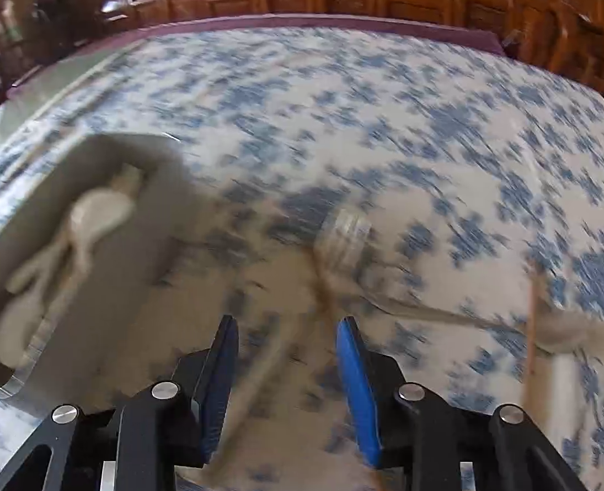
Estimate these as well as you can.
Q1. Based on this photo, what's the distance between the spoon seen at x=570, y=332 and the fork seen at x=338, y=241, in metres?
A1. 0.170 metres

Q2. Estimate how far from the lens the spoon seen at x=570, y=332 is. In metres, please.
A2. 0.161 metres

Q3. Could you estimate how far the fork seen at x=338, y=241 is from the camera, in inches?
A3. 8.8 inches

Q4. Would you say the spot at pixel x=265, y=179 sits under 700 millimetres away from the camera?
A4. Yes

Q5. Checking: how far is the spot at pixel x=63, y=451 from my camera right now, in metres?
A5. 0.052 metres

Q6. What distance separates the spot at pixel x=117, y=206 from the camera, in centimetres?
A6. 22.6 centimetres

